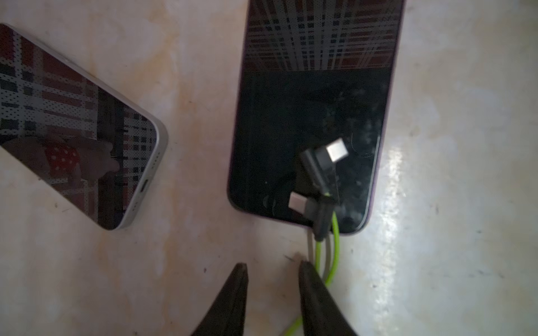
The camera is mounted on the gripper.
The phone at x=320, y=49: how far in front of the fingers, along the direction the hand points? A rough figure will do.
43 mm

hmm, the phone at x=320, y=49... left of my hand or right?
Right

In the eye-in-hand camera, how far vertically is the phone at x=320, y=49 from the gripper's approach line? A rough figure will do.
94 mm up

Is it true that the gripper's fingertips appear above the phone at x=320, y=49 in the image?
No

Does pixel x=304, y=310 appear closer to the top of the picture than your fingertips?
No

